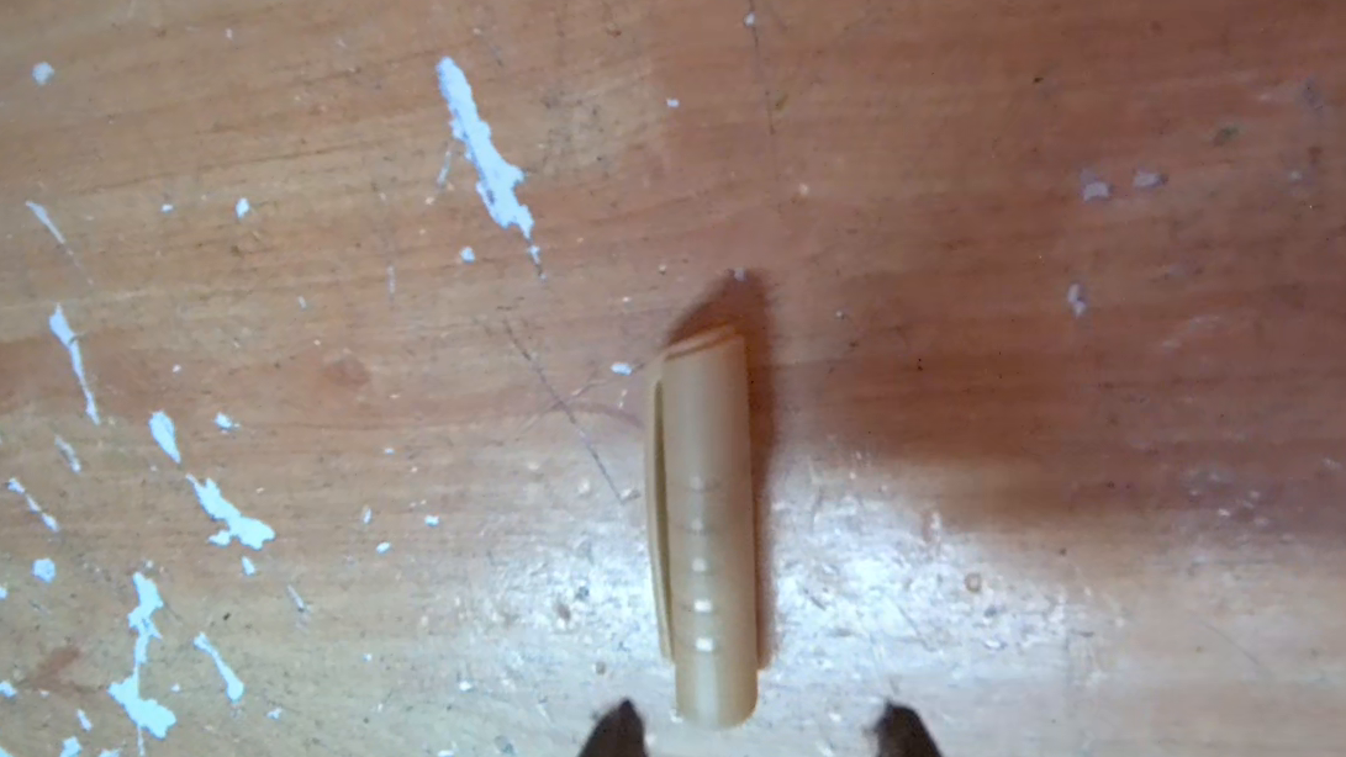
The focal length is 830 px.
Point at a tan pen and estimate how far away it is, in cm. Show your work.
Position in the image: (698, 435)
Endpoints: (692, 337), (711, 725)
Span in pixels = √((711 − 692)² + (725 − 337)²) = 388 px
Physical span ≈ 6.0 cm
Distance = focal length × physical span ÷ span in pixels = 830 × 6.0 ÷ 388 = 12.8 cm
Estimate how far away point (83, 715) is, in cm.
18.5
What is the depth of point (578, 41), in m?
0.125
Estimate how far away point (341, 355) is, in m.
0.148
